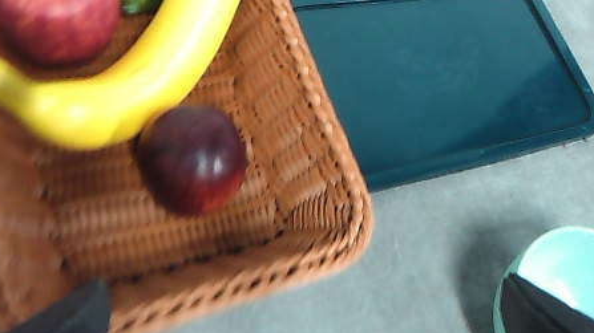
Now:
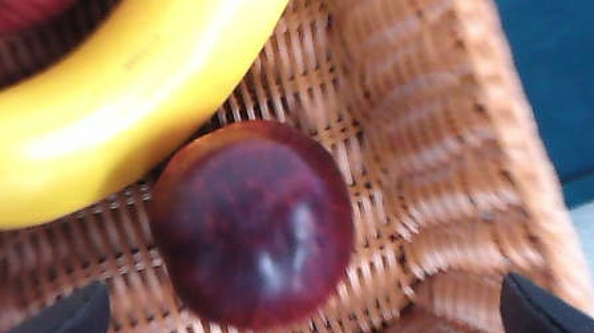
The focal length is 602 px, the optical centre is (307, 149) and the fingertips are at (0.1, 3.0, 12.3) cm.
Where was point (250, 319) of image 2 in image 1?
[188, 188]
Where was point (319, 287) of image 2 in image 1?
[228, 174]
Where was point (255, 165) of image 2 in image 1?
[196, 112]
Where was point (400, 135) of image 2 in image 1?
[273, 133]
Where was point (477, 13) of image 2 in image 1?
[306, 62]
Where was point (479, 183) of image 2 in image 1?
[312, 145]
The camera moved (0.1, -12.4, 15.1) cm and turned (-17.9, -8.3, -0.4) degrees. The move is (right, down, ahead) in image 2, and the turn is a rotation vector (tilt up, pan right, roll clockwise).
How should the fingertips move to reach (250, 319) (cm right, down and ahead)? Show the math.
Same point in image 1: (188, 188)
Lens distortion: small
Without the rotation = (188, 188) rotated by (17.9, 8.3, 0.4) degrees = (276, -3)
Shift in y = -3 - 319 = -322 px
Pixels from centre = -3 - 149 = -152 px
Depth = (focal length * move down - pixels from centre * move ahead) / shift = (602 * (-12.4) - (-152) * 15.1) / (-322) = (-7464.8 - (-2295.2)) / (-322) = -5169.6 / (-322) = 16.1 cm
Right of the camera = (x - centre x) * depth / focal length = (250 - 307) * 16.1 / 602 = -1.5 cm
Down from the camera = (y - centre y) * depth / focal length = (319 - 149) * 16.1 / 602 = 4.5 cm
From the fingertips = (right, down, depth) - fingertips = (-1.5, 4.5, 16.1) - (0.1, 3.0, 12.3) = (-1.6, 1.5, 3.8) cm
Is that point where the fingertips would close? no
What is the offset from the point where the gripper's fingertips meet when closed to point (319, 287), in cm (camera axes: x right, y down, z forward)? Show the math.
Same point in image 1: (228, 174)
Lens distortion: small
Without the rotation = (228, 174) rotated by (17.9, 8.3, 0.4) degrees = (316, -18)
Shift in y = -18 - 287 = -305 px
Pixels from centre = -18 - 149 = -167 px
Depth = (focal length * move down - pixels from centre * move ahead) / shift = (602 * (-12.4) - (-167) * 15.1) / (-305) = (-7464.8 - (-2521.7)) / (-305) = -4943.1 / (-305) = 16.2 cm
Right of the camera = (x - centre x) * depth / focal length = (319 - 307) * 16.2 / 602 = 0.3 cm
Down from the camera = (y - centre y) * depth / focal length = (287 - 149) * 16.2 / 602 = 3.7 cm
From the fingertips = (right, down, depth) - fingertips = (0.3, 3.7, 16.2) - (0.1, 3.0, 12.3) = (0.2, 0.7, 3.9) cm
Is that point where the fingertips would close? no
